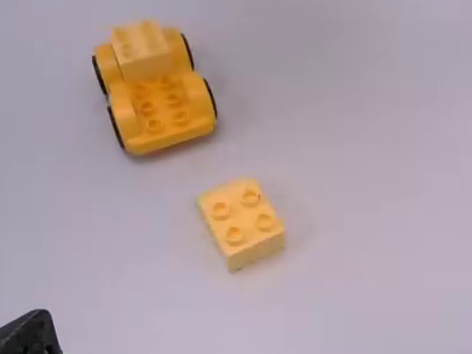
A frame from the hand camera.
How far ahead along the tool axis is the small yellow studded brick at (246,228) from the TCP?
0.128m.

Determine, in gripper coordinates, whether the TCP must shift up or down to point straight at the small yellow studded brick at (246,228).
Down.

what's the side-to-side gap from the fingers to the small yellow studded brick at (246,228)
Left: 0.022m.

